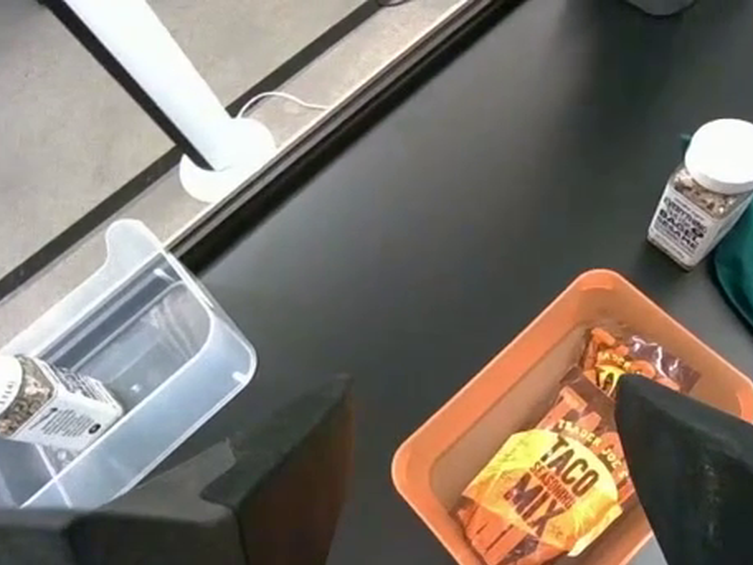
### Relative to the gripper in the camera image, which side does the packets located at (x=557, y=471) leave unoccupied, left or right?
left

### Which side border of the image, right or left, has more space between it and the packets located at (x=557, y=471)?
left

